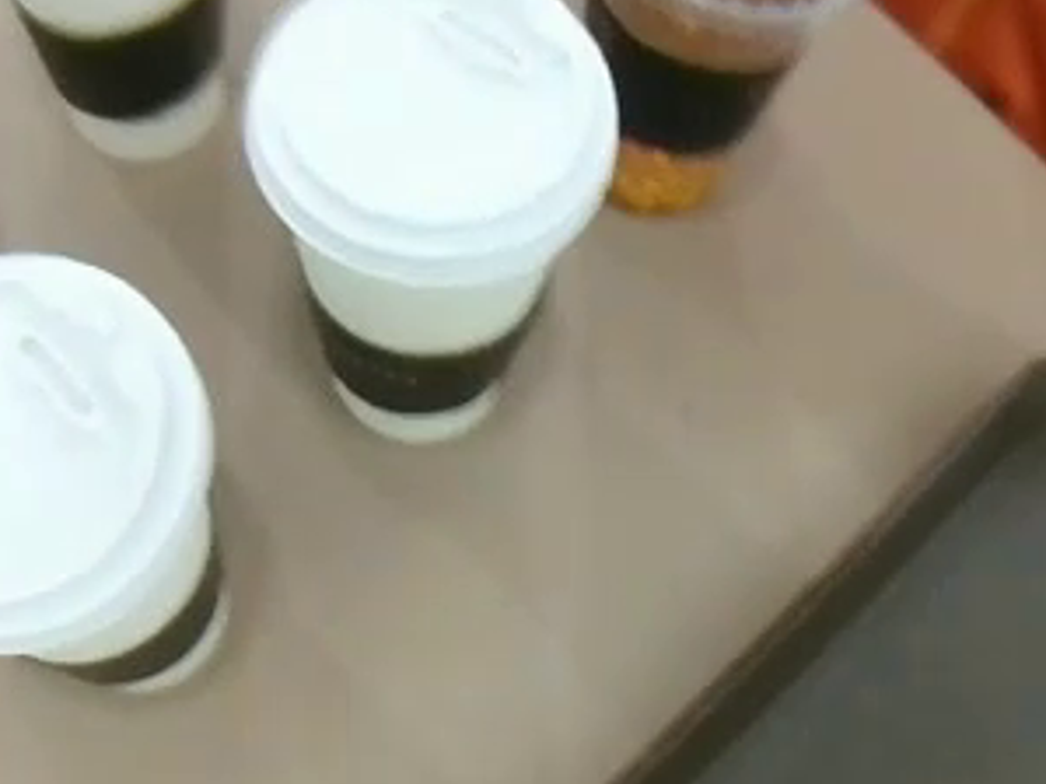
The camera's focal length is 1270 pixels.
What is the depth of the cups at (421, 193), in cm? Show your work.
True span ≈ 8.1 cm
Edges: (298, 242), (614, 118)
Span in pixels = √((614 − 298)² + (242 − 118)²) = 339 px
Distance = focal length × true span ÷ span in pixels = 1270 × 8.1 ÷ 339 = 30.3 cm
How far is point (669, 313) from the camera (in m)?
0.47
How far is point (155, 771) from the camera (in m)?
0.39
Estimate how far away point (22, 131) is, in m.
0.45
